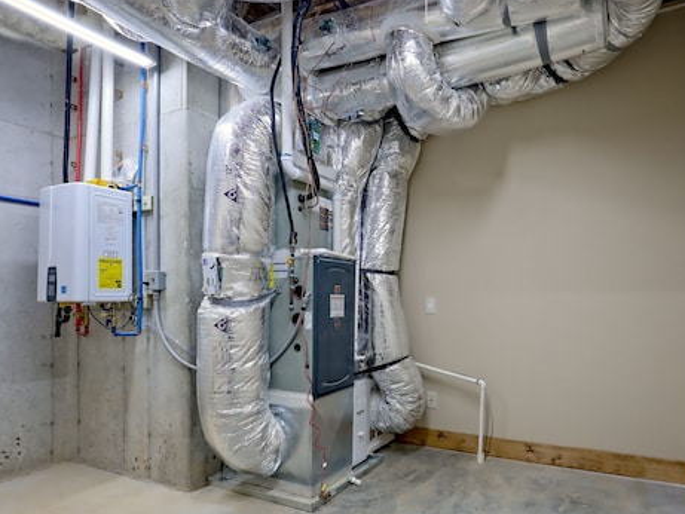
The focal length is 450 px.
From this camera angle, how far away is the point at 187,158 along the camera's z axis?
9.84ft

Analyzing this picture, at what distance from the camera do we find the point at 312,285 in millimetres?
2705

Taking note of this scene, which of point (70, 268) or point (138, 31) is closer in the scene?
point (138, 31)

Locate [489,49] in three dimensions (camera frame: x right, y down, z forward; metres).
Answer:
(0.86, -1.20, 2.61)

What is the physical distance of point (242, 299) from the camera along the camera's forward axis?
2643 millimetres

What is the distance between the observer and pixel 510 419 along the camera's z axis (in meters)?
3.16

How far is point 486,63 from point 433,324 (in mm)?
1904

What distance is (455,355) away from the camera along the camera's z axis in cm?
342

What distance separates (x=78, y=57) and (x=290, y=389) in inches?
112

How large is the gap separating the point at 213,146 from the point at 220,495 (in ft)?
6.79

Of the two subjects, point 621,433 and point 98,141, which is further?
point 98,141

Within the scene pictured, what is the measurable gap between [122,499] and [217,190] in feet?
6.15

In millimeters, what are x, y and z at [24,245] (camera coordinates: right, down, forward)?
(-2082, -65, 3273)

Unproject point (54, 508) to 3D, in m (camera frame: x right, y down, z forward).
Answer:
(-1.58, 1.40, 2.65)

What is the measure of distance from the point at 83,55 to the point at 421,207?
8.76ft

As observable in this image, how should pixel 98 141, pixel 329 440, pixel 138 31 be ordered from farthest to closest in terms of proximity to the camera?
pixel 98 141, pixel 329 440, pixel 138 31

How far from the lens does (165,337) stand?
2965mm

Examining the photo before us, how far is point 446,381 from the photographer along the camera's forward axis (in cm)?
345

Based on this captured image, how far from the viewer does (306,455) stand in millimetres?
2618

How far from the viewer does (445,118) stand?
9.22 feet

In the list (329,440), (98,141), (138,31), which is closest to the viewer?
(138,31)

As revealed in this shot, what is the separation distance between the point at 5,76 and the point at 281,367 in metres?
2.59
